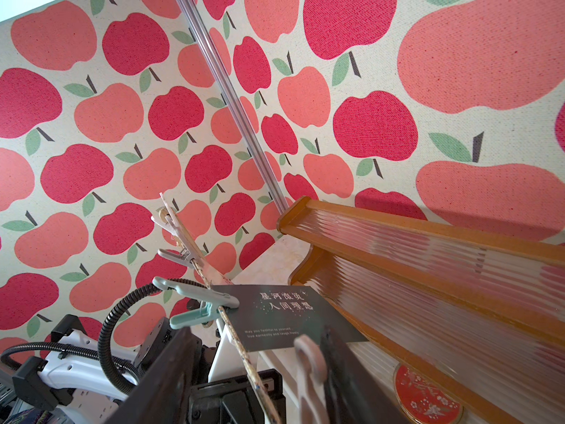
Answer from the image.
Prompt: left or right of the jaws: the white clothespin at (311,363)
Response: right

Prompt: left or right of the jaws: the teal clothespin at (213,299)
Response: left

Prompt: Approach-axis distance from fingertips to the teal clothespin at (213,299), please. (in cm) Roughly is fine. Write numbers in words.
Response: eight centimetres

